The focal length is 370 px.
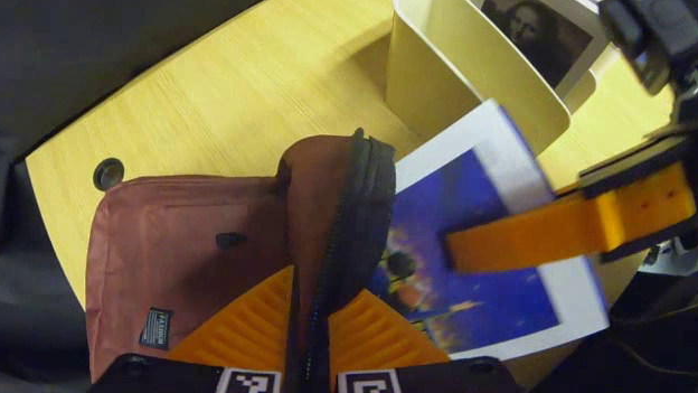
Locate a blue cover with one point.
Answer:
(498, 303)

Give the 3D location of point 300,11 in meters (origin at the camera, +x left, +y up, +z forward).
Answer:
(0.074, 0.344, 0.510)

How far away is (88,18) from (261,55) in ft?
0.878

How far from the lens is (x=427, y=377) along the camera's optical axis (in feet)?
0.252

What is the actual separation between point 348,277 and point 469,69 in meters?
0.359

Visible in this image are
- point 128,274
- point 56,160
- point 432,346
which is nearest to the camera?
point 432,346

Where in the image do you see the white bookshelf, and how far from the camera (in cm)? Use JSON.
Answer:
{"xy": [470, 68], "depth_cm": 38.6}

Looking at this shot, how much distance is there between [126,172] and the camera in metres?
0.435

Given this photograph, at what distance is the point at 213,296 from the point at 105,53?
37.7cm

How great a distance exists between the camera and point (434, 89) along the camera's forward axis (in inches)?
13.86

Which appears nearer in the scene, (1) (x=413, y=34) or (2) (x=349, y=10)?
(1) (x=413, y=34)

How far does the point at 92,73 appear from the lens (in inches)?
14.63

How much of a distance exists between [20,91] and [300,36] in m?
0.433

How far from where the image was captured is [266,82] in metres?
0.475

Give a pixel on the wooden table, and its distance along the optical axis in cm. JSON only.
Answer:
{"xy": [256, 80], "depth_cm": 47.6}

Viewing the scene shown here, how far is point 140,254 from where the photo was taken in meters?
0.311

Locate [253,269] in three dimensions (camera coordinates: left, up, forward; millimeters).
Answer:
(92, -85, 341)

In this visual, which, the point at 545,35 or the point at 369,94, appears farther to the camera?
the point at 369,94

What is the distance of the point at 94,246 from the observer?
299mm

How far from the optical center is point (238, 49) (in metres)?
0.488

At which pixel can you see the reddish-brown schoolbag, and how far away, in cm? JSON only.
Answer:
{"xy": [166, 246], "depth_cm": 32.3}
